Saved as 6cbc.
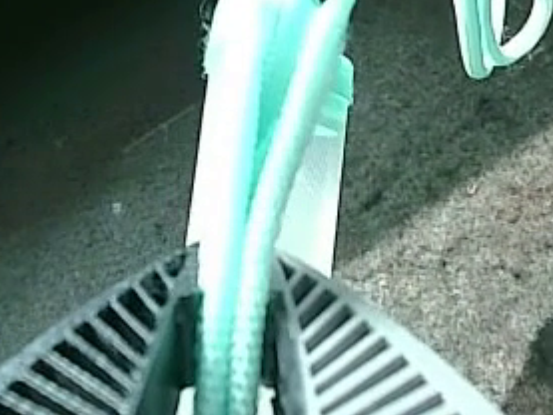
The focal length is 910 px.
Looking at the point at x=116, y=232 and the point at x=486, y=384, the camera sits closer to the point at x=486, y=384.
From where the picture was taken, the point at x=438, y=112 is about 13.1 inches away.
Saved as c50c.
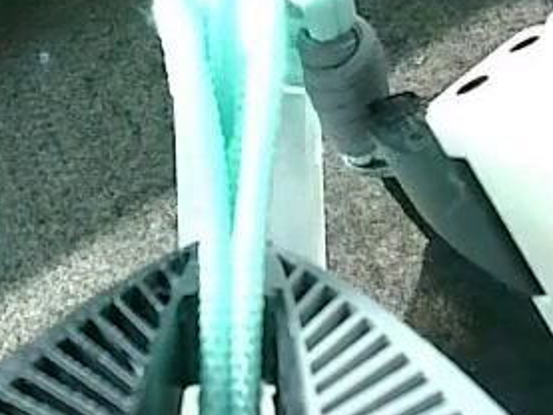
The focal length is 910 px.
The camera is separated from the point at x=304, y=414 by 3.9 inches.
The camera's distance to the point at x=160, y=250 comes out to 11.2 inches.
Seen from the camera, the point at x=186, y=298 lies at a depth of 4.8 inches.
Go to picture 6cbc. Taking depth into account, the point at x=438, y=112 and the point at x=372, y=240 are 2.2 inches apart.
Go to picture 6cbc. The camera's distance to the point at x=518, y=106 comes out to 12.8 inches.
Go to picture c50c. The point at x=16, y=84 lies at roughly 12.0 inches from the camera.
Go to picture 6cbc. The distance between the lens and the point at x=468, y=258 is 12.0 inches.
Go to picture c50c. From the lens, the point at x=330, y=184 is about 11.1 inches away.
